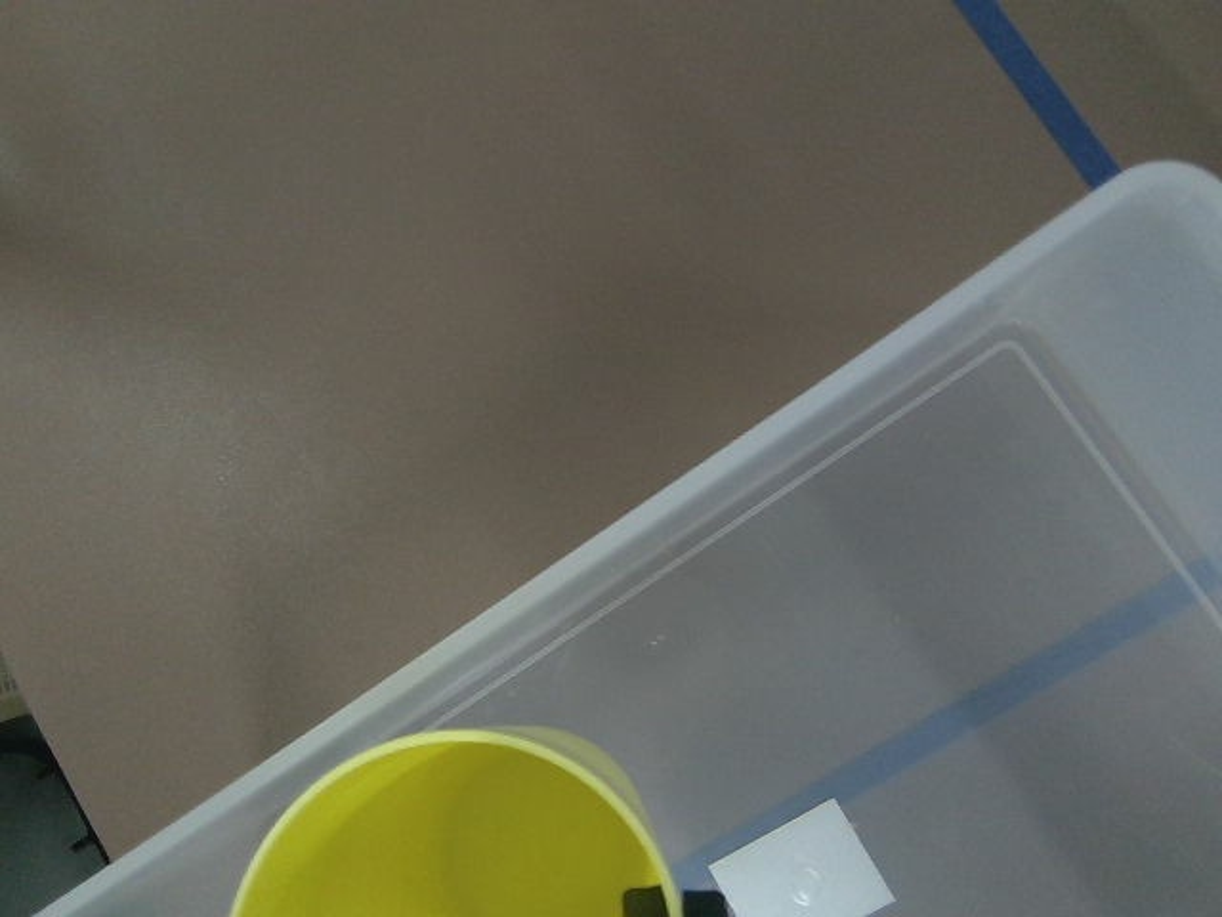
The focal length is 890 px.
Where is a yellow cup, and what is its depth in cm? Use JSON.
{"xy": [451, 822], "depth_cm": 23.1}
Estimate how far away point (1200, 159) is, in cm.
25.8
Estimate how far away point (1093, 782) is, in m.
0.257
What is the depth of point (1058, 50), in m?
0.266
